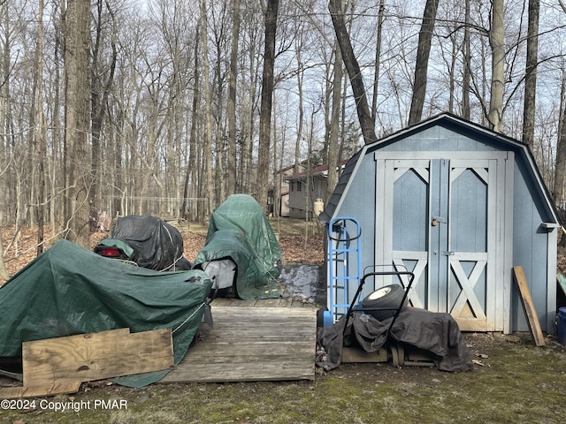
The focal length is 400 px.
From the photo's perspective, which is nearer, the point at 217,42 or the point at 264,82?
the point at 264,82

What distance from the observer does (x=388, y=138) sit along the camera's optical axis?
5883mm

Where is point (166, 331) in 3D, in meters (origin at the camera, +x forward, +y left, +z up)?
(4.44, 1.30, -1.33)

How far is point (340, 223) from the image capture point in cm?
613

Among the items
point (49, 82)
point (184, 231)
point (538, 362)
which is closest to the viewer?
point (538, 362)

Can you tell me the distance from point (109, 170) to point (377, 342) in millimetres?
22974

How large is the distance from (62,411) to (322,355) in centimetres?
274

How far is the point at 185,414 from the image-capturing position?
11.6ft

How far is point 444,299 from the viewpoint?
5820 millimetres

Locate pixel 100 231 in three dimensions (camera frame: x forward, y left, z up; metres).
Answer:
(19.67, 9.01, -0.98)

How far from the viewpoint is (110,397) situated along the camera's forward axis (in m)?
3.85

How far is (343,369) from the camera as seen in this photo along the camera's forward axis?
4.53 meters

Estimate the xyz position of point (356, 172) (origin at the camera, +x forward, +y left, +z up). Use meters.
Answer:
(6.07, -1.12, 0.60)

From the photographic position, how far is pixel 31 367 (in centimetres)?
390

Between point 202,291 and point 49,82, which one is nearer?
point 202,291

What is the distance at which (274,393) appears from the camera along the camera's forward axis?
393 cm

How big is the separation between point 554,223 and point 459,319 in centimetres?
185

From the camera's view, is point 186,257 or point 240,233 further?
point 186,257

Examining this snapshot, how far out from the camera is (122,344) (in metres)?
4.21

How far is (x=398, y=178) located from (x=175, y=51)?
77.3ft

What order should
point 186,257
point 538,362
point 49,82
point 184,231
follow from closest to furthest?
point 538,362, point 186,257, point 184,231, point 49,82

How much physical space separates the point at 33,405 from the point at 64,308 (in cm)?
88

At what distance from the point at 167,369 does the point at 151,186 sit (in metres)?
40.0
